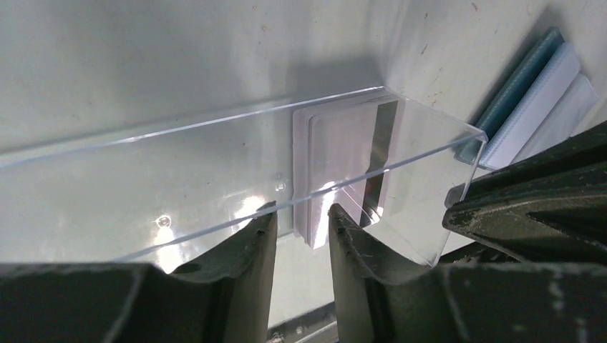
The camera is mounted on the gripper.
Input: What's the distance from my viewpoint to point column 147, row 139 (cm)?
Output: Approximately 12.3 cm.
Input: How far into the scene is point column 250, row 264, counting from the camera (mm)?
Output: Maybe 77 mm.
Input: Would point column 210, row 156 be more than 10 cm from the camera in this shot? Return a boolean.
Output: true
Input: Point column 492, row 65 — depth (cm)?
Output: The camera is 20.3 cm from point column 492, row 65.
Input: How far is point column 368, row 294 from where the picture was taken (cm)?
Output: Looks like 5.4 cm.
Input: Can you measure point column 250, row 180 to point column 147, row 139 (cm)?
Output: Best guess: 5.2 cm.
